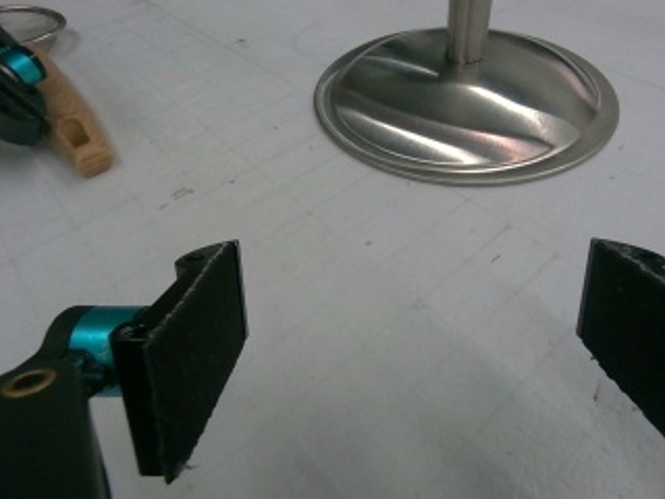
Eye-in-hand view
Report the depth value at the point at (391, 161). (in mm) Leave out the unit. 187
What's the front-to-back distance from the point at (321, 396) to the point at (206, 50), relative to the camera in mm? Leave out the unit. 161
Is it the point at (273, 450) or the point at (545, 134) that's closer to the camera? point at (273, 450)
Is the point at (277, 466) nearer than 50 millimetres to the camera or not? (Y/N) N
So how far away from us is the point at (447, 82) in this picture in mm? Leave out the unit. 216
